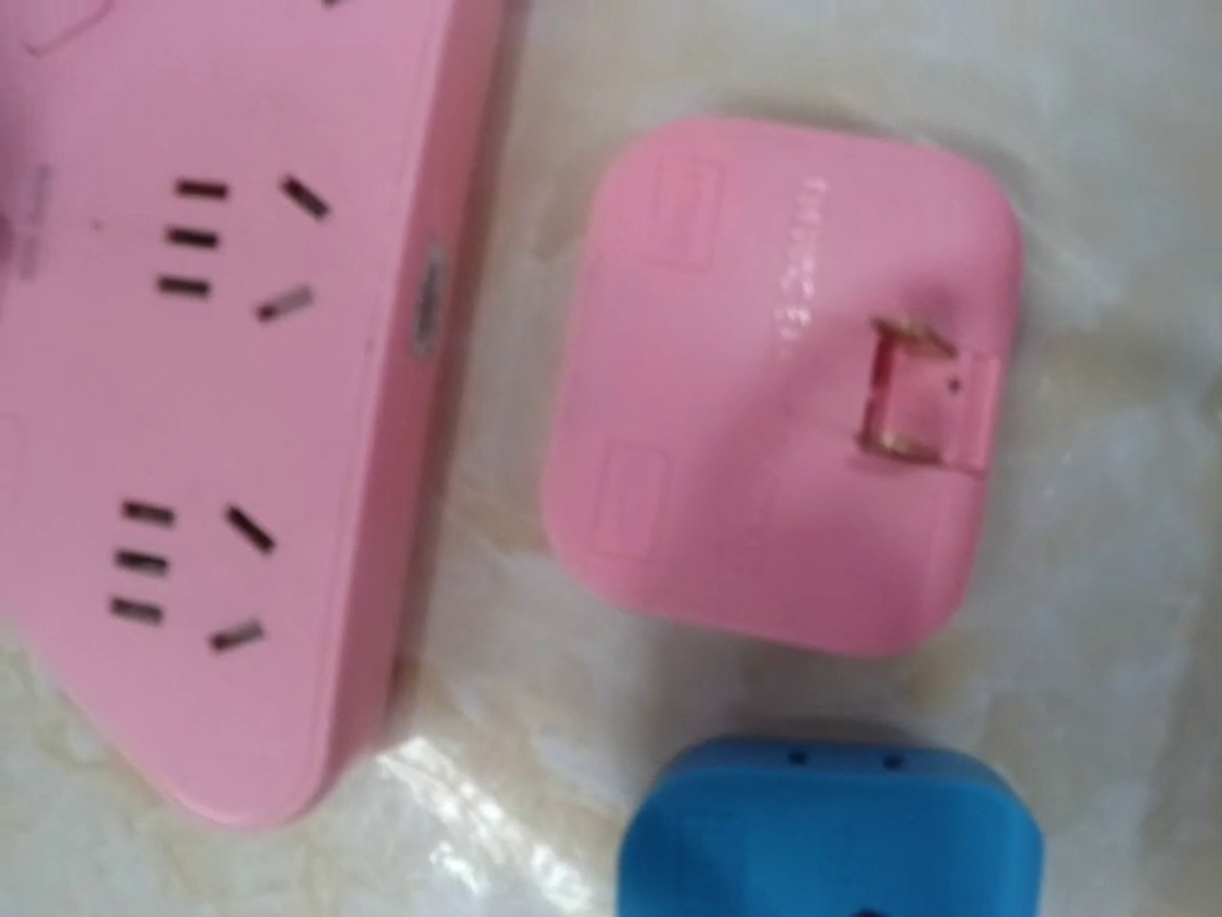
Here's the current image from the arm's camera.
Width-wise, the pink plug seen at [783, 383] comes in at 55 mm.
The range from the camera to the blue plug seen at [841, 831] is 115 mm.
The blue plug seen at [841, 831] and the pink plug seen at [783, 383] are 57 mm apart.
